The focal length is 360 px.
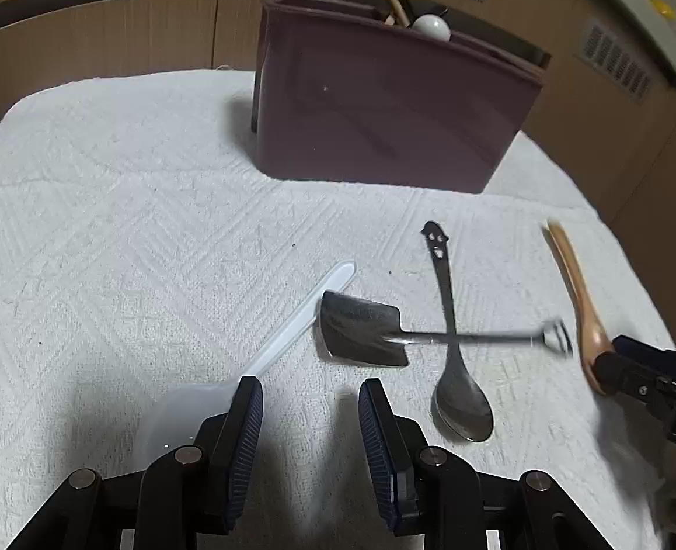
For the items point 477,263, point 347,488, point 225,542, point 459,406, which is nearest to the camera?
point 225,542

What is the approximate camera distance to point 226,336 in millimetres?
137

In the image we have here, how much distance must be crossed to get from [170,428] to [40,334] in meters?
0.073

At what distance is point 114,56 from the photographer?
26.2 centimetres

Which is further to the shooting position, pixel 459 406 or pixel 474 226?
pixel 474 226

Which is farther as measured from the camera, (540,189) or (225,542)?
(540,189)

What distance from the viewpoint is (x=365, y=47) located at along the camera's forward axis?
158 mm

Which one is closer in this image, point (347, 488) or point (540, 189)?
point (347, 488)

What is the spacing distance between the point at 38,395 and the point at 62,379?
13mm

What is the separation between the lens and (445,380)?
0.147 meters

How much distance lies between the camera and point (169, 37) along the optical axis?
0.271m

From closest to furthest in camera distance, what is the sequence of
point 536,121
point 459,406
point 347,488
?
point 347,488, point 459,406, point 536,121

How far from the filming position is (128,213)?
0.546 ft

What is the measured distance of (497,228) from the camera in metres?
0.240

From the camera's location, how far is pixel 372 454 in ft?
0.302

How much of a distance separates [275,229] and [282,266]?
0.025 m

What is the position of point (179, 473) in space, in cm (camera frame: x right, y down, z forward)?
(-3.4, 4.4, 6.5)

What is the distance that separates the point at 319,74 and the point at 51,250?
0.541ft

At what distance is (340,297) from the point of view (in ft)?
0.516

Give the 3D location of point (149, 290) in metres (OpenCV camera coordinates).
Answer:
(-0.081, 0.006, 0.140)

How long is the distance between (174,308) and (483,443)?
0.469 feet

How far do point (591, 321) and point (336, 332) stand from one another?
0.171 metres

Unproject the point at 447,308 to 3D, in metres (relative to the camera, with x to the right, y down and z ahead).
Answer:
(0.056, 0.016, 0.177)
